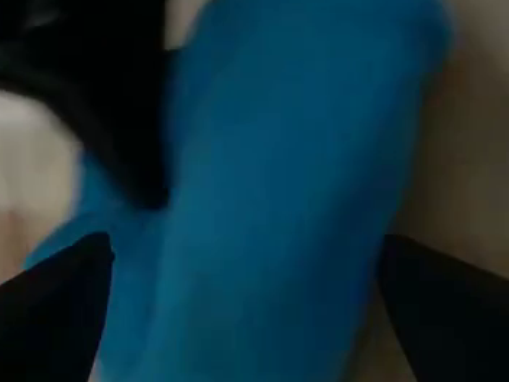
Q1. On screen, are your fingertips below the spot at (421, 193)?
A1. Yes.

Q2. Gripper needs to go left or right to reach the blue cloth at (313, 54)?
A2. right

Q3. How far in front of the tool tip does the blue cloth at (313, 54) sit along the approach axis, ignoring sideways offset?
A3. 1 inch from the fingertips.

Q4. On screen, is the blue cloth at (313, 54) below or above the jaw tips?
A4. The blue cloth at (313, 54) appears above the jaw tips in the camera image.

